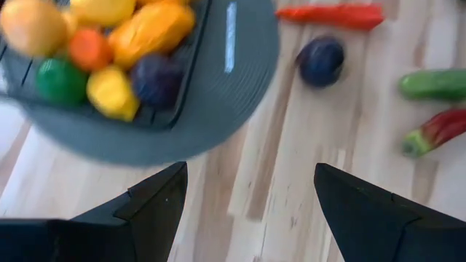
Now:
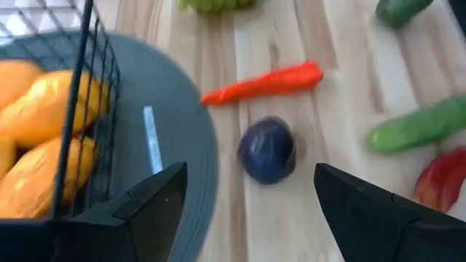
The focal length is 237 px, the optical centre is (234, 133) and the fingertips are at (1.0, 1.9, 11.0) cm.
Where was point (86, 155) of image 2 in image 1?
[189, 17]
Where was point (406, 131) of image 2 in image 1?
[433, 81]
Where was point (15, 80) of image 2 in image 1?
out of view
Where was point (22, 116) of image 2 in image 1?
out of view
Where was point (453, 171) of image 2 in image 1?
[457, 122]
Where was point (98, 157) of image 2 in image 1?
[196, 24]
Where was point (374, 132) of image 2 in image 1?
[406, 77]
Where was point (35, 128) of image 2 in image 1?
out of view
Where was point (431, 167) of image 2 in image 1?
[440, 114]
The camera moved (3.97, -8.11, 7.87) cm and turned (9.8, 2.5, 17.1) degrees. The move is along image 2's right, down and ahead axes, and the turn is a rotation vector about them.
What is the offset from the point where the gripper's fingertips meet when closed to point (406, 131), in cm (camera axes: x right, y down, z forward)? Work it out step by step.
Same point in image 1: (433, 81)
Lens distortion: small
Without the rotation = (433, 81) rotated by (-9.8, -2.5, -17.1) degrees = (392, 72)
Parallax in y = 72 − 131 = -59 px
Pixels from centre = 72 − 133 = -61 px
Depth = (focal length × move down − pixels from centre × move ahead) / parallax = (237 × (-8.11) − (-61) × 7.87) / (-59) = (-1922.07 − (-480.07)) / (-59) = -1442 / (-59) = 24.4 cm
Right of the camera ≈ 18.0 cm
Down from the camera ≈ -0.2 cm
From the fingertips = (right, down, depth) − fingertips = (18.0, -0.2, 24.4) − (1.0, 1.9, 11.0) = (17.0, -2.1, 13.4) cm
If I closed now, would that point be between the fingertips? no
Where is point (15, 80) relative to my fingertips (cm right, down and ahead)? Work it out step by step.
Same point in image 1: out of view, so can't triangulate
Depth ≈ 23.0 cm
Right of the camera ≈ -21.6 cm
Down from the camera ≈ -5.2 cm
From the fingertips = (right, down, depth) − fingertips = (-21.6, -5.2, 23.0) − (1.0, 1.9, 11.0) = (-22.6, -7.1, 12.0) cm
If I closed now, would that point be between the fingertips? no
